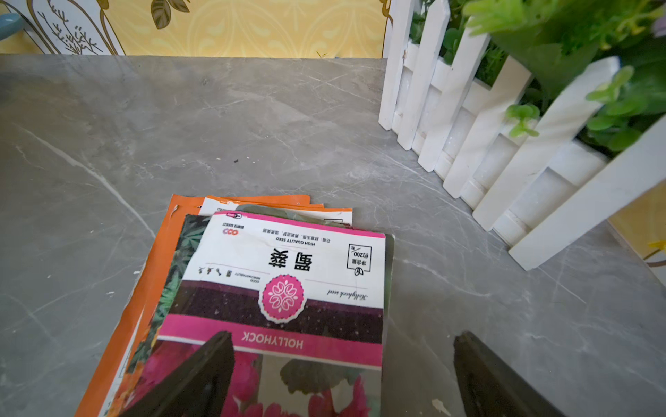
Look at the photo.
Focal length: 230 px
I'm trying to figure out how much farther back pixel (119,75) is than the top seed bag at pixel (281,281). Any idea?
By about 0.177 m.

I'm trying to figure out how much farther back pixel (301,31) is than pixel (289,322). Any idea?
By about 0.231 m.

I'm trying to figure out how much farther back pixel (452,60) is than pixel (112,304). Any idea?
By about 0.027 m.

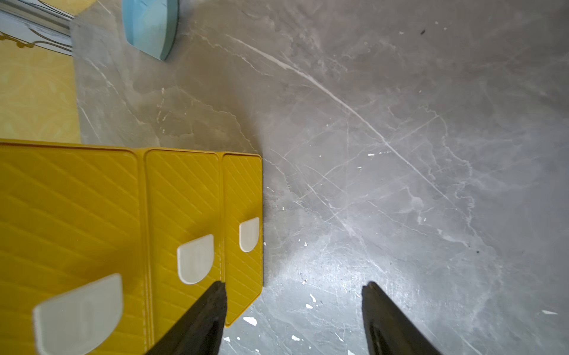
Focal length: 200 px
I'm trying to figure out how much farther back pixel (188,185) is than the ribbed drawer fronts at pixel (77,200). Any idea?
By about 0.059 m.

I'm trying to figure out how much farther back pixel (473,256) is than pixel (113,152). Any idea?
By about 0.051 m.

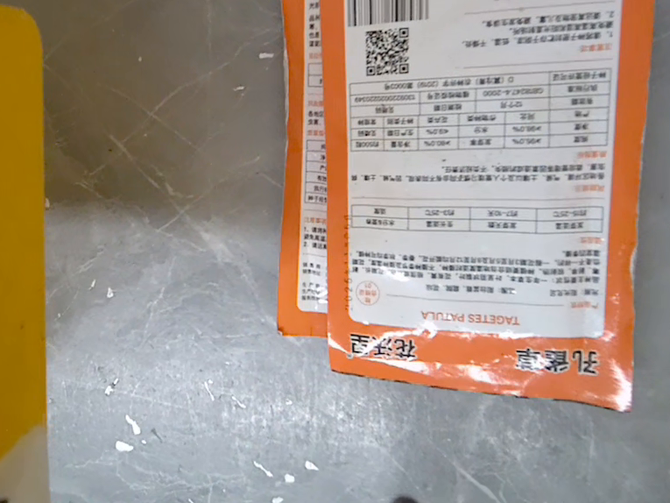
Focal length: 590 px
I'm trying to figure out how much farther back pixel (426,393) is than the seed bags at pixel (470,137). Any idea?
By about 0.039 m.

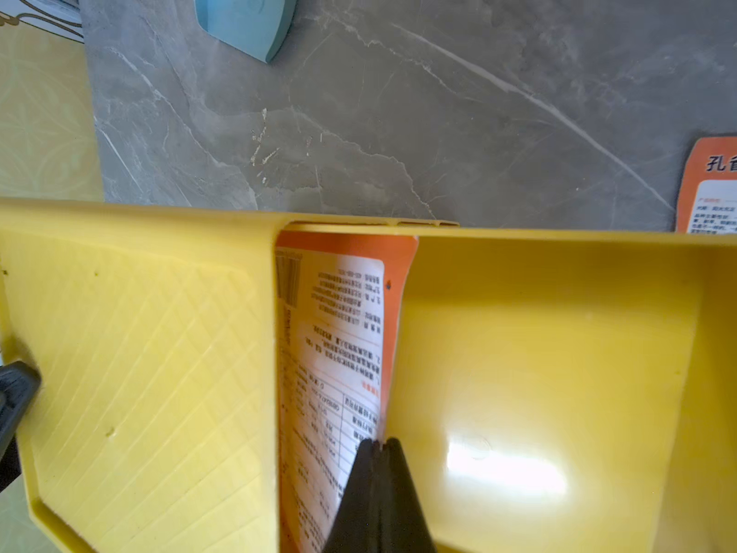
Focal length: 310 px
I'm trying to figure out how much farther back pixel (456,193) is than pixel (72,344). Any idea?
By about 0.123 m.

